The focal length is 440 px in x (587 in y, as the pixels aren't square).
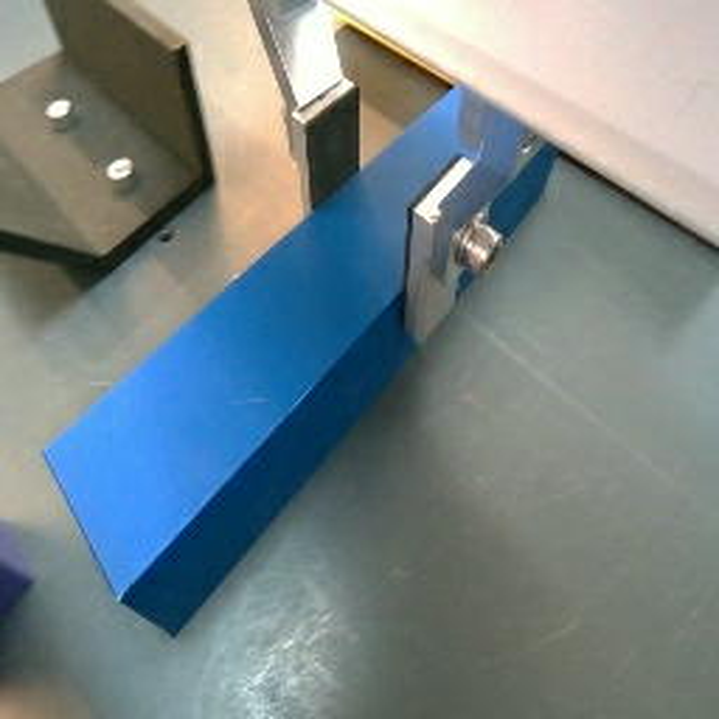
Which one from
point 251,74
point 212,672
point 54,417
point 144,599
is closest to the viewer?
point 144,599

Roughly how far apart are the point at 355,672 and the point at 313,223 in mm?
100

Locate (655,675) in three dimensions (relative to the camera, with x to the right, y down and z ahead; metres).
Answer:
(0.084, 0.066, 0.121)

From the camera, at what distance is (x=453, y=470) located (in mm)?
145

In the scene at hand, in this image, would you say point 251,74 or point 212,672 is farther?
point 251,74

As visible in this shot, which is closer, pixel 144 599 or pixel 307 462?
pixel 144 599

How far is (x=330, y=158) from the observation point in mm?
141

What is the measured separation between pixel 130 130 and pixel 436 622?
20.7 cm

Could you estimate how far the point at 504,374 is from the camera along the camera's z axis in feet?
0.528

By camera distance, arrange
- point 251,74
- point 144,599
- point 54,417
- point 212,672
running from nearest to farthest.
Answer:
point 144,599 < point 212,672 < point 54,417 < point 251,74

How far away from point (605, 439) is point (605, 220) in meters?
0.086

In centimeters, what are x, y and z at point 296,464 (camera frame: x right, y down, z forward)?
(-1.6, 2.3, 12.8)

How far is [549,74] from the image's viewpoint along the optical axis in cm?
5.8

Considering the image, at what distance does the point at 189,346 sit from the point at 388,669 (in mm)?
86

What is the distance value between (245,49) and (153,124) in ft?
0.256

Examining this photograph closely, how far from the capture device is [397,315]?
0.435ft

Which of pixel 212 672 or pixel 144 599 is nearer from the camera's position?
pixel 144 599

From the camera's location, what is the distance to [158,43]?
0.163 m

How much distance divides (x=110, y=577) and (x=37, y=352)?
0.102 meters

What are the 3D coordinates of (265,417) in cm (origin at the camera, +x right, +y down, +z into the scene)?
(-2.1, 1.1, 10.9)

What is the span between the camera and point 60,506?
137mm

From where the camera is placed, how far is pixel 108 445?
10.5 cm

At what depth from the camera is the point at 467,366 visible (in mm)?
162
